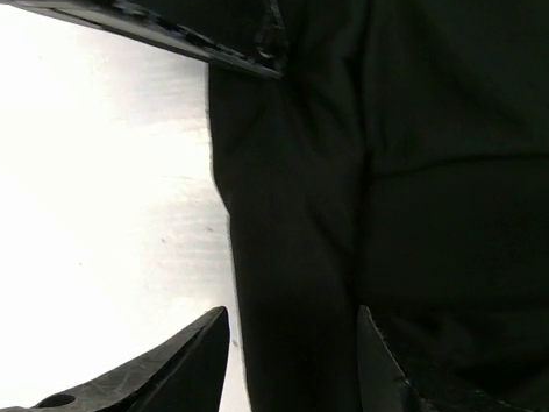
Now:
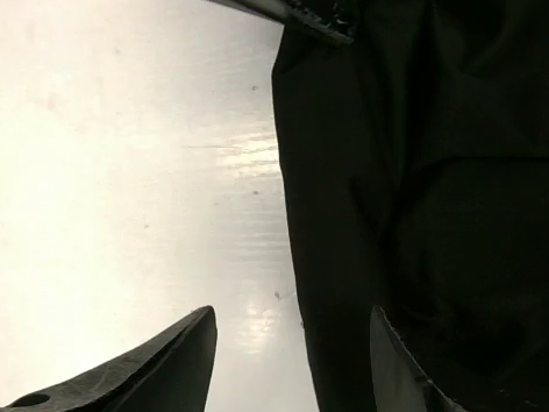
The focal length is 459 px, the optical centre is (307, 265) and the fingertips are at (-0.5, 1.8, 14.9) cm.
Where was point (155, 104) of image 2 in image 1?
[95, 135]
